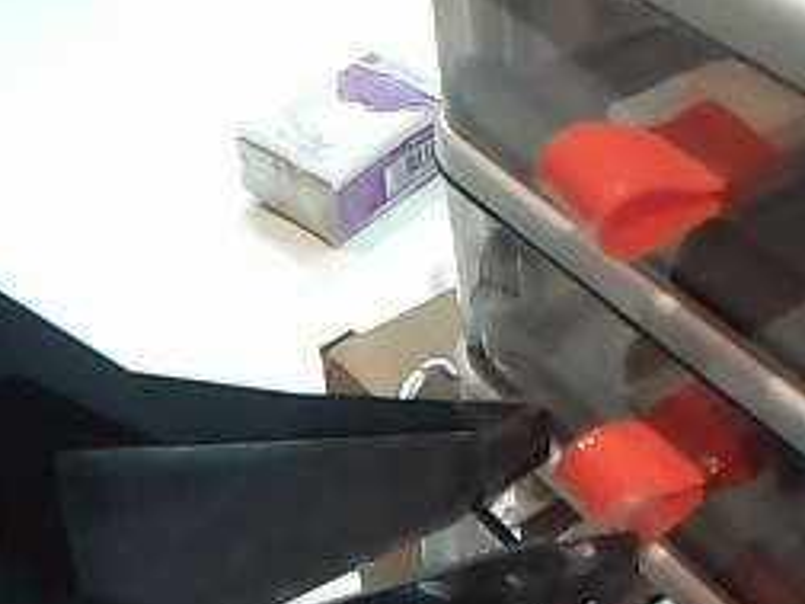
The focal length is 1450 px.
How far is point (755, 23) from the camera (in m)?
0.16
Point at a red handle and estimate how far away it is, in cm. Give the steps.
Position in the image: (637, 477)
Endpoints: (582, 434), (675, 527)
Apparent span = sqrt((675 - 582)^2 + (527 - 434)^2) = 132 px
Real span: about 1.8 cm
Depth = focal length * real span / apparent span = 1450 * 1.8 / 132 = 19.8 cm
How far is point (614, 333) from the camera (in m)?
0.21
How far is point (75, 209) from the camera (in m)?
0.55
